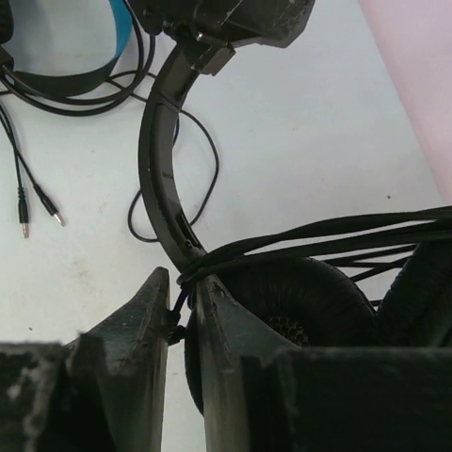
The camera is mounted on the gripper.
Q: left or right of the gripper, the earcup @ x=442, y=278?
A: right
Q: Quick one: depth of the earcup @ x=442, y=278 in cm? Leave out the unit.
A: 11.6
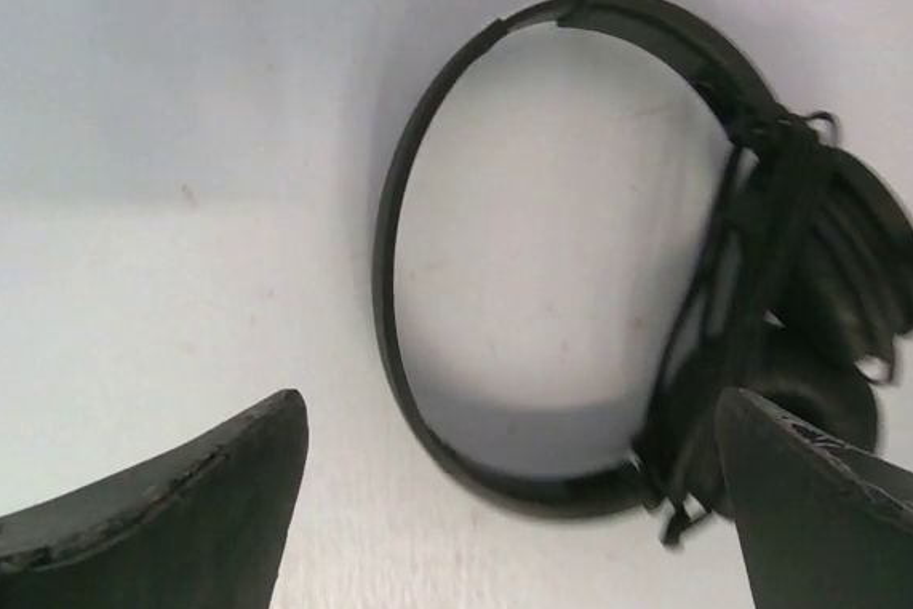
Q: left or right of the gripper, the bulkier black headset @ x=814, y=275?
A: right
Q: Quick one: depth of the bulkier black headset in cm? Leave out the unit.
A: 19.5
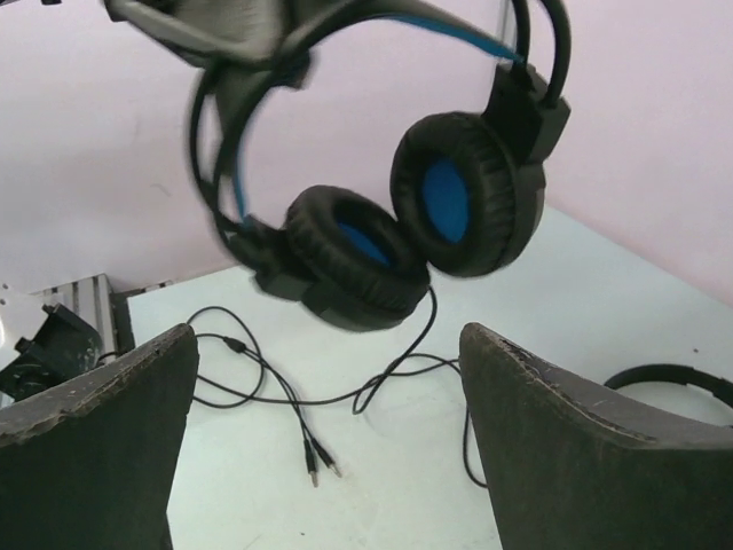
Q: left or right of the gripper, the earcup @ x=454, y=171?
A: right
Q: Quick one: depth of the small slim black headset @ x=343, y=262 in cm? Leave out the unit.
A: 26.7
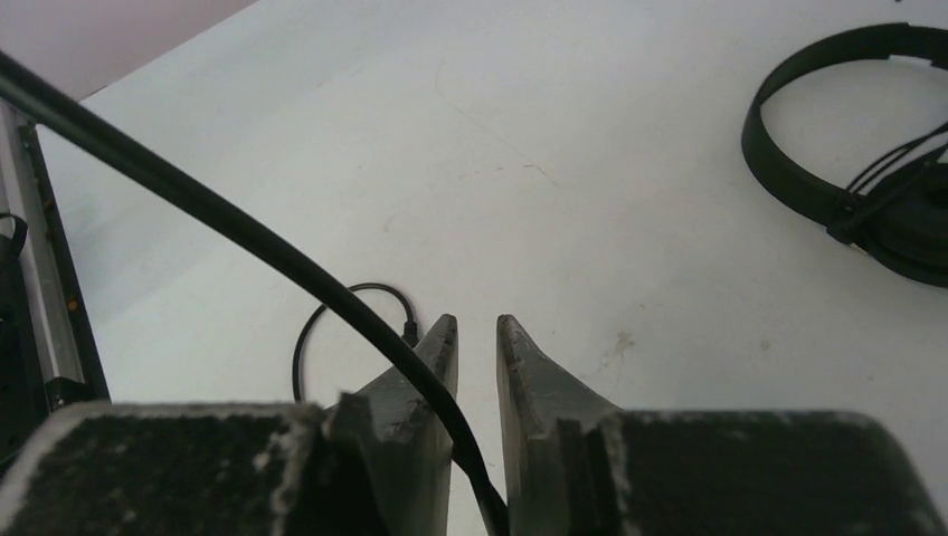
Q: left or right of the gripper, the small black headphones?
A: right
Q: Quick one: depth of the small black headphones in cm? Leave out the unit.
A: 23.3
